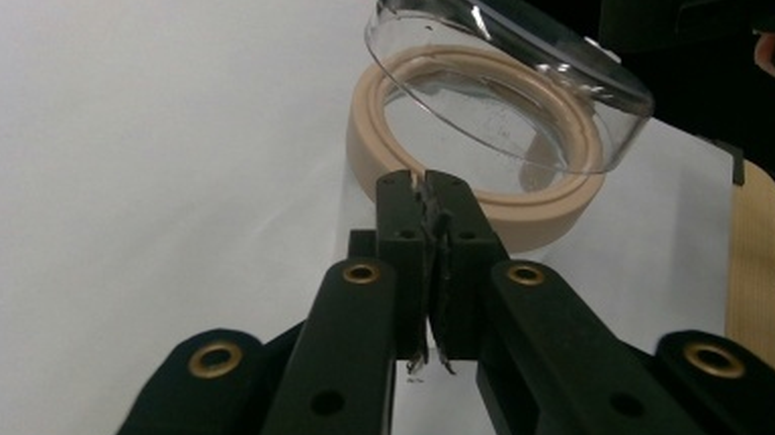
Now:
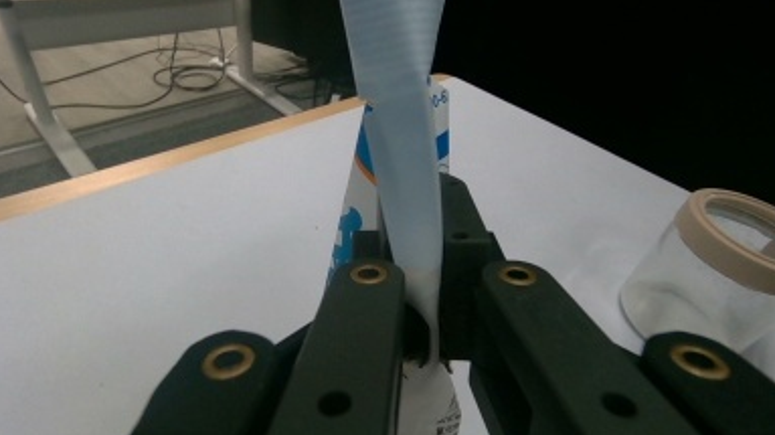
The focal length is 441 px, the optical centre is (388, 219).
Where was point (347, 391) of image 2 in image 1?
on the gripper
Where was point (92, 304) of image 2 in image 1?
out of view
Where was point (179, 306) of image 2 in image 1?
out of view
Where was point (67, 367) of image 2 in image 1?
out of view
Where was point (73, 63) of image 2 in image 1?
out of view
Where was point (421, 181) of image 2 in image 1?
moved
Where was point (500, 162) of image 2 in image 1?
[208, 44]
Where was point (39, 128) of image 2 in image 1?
out of view
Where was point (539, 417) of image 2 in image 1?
on the gripper
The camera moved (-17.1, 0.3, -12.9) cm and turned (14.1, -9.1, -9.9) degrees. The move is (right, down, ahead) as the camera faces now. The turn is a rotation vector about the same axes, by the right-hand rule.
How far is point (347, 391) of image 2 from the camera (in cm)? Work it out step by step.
In image 1: it moves with the camera, so can't triangulate
Estimated depth ~ 5.3 cm
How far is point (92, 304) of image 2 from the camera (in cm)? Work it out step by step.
In image 1: out of view, so can't triangulate
Estimated depth ~ 25.4 cm
